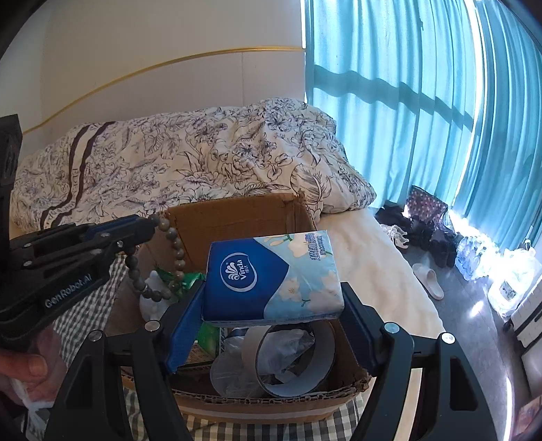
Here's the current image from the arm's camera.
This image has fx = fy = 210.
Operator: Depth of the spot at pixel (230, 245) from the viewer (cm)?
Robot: The depth is 12.5 centimetres.
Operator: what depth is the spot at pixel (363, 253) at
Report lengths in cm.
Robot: Roughly 41.7 centimetres from the viewpoint.
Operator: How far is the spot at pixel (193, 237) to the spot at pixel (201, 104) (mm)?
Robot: It's about 971 millimetres.
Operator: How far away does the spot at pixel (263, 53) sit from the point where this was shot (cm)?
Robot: Roughly 88.0 centimetres from the viewpoint.
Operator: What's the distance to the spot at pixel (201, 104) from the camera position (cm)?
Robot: I'd say 101.1 centimetres.
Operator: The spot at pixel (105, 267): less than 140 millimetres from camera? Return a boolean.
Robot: True
